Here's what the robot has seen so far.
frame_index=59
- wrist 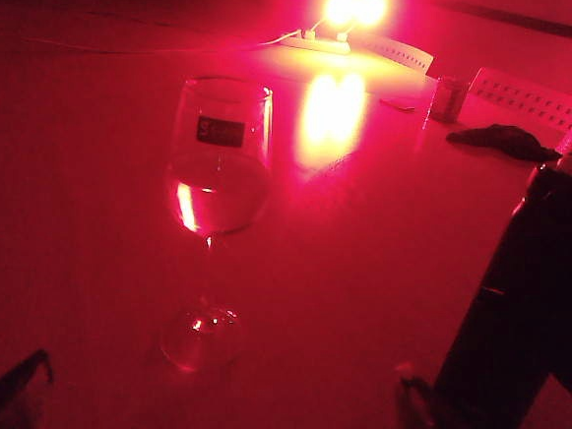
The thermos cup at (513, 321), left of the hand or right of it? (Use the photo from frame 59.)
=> right
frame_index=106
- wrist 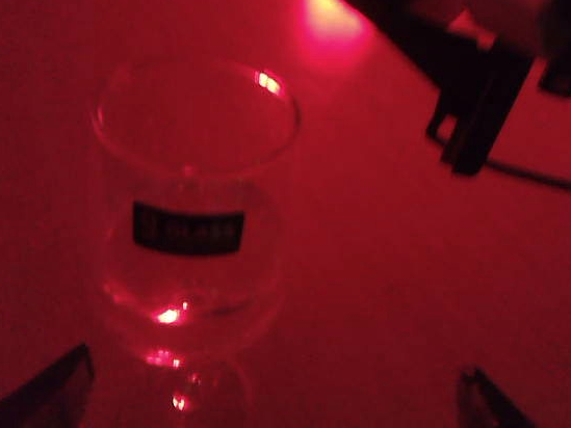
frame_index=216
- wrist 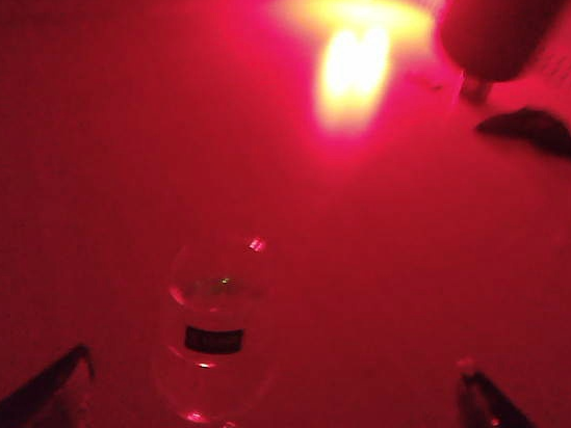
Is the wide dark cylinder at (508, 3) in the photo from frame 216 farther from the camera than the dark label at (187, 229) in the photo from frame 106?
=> yes
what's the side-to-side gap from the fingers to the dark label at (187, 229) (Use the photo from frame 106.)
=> 25 millimeters left
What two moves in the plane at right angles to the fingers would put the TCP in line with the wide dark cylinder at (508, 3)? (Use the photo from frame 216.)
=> 100 millimeters right; 43 millimeters up
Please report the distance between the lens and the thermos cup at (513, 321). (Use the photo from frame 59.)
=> 292 millimeters
